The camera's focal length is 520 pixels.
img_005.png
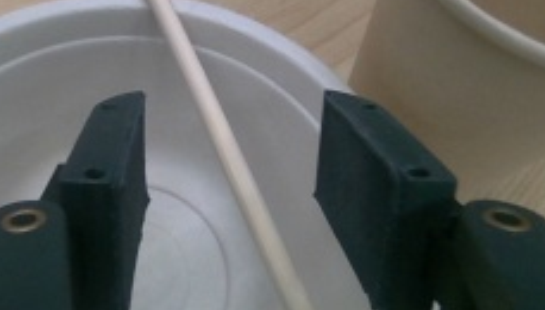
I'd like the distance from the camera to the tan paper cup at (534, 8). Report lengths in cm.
16.7 cm.
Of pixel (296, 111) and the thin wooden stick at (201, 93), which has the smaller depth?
The thin wooden stick at (201, 93).
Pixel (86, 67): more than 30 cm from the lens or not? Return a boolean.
False
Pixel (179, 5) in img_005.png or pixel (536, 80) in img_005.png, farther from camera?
Pixel (179, 5) in img_005.png.
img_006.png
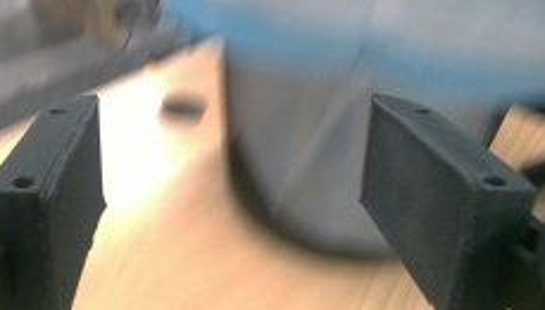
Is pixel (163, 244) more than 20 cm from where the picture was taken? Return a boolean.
True
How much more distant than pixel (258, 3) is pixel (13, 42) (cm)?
150.2 cm.
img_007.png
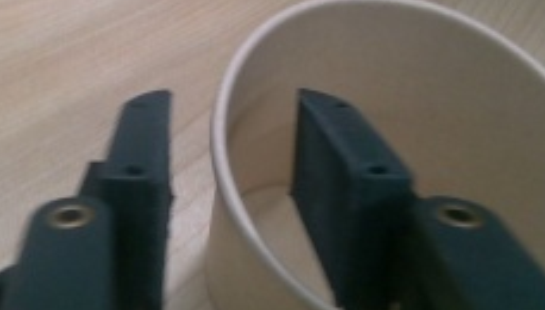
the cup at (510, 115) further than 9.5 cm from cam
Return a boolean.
True
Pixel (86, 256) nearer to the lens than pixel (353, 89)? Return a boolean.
True
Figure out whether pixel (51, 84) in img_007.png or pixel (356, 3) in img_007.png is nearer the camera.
Pixel (356, 3) in img_007.png.
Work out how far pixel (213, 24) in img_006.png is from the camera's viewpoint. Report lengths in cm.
27.8 cm.
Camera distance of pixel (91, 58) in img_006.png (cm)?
170.9 cm.
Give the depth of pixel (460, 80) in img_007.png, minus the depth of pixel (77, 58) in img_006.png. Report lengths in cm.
-157.4 cm.
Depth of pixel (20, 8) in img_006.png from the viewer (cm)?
197.7 cm.
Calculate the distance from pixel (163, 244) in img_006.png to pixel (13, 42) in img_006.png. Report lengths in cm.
169.2 cm.
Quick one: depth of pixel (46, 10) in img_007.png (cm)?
18.7 cm.
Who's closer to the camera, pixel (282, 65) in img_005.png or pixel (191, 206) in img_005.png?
Pixel (282, 65) in img_005.png.
